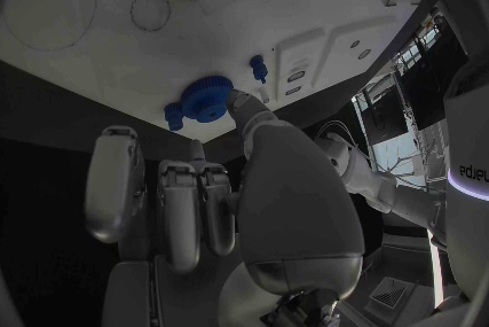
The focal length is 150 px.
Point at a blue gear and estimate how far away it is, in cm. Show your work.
Position in the image: (203, 100)
Endpoints: (199, 120), (211, 76)
Apparent size = √((211 − 199)² + (120 − 76)²) = 46 px
Physical size ≈ 4.3 cm
Depth = focal length × physical size / apparent size = 150 × 4.3 / 46 = 14.0 cm
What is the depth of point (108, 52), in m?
0.07
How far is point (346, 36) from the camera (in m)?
0.12
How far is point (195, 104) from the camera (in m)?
0.15
